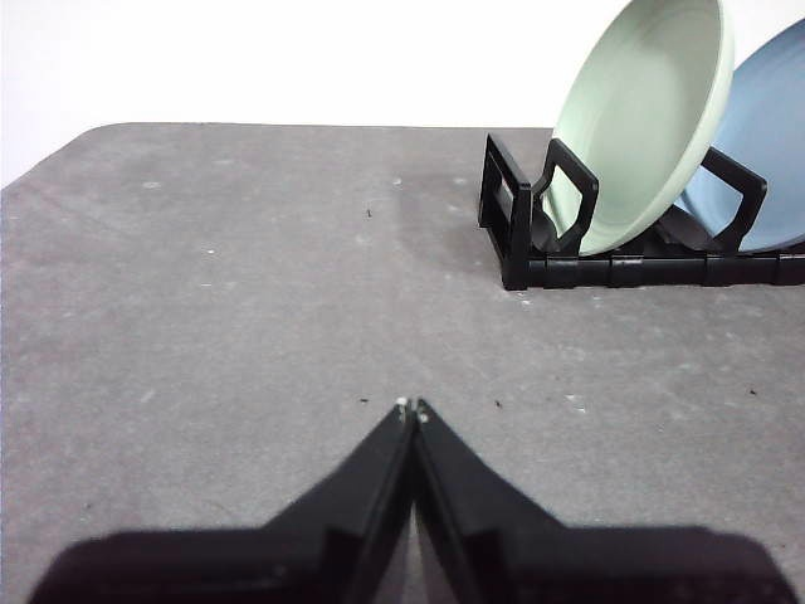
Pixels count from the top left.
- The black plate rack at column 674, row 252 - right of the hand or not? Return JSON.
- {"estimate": true}
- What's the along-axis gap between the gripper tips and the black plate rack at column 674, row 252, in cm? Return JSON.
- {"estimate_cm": 30.8}
